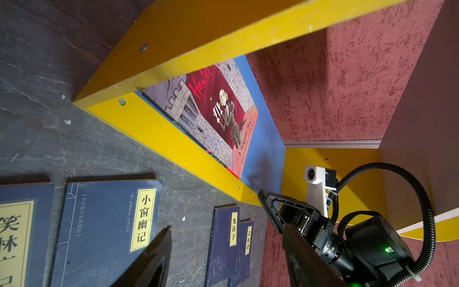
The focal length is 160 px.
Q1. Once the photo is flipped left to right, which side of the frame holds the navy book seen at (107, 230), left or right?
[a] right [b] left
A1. a

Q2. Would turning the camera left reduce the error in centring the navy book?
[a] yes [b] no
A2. a

